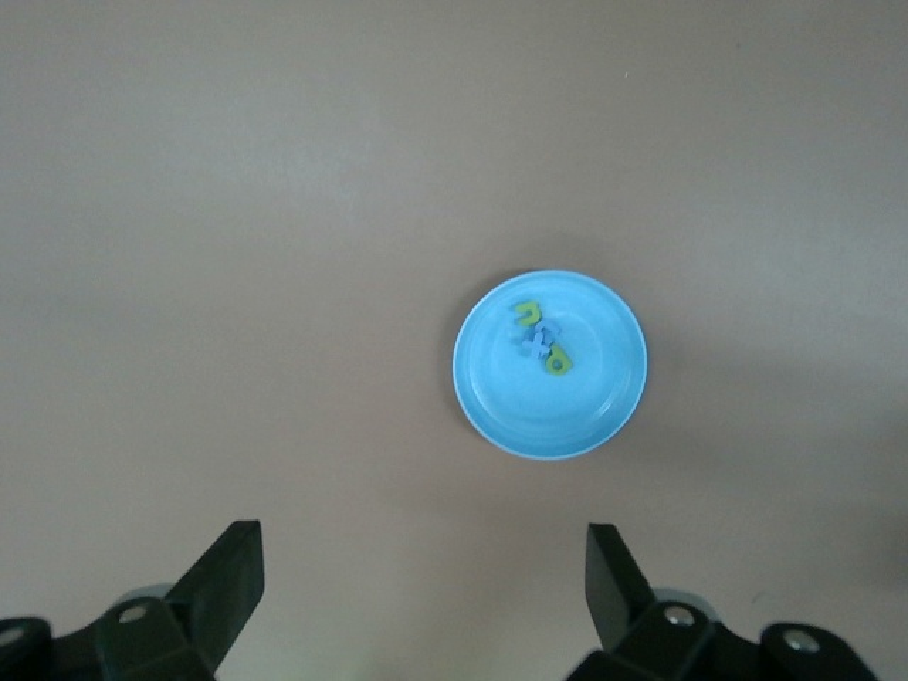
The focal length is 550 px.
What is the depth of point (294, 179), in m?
0.562
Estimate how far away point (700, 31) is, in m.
0.529
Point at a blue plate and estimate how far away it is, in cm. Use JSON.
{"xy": [536, 405], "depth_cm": 59.4}
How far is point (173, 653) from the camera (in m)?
0.087
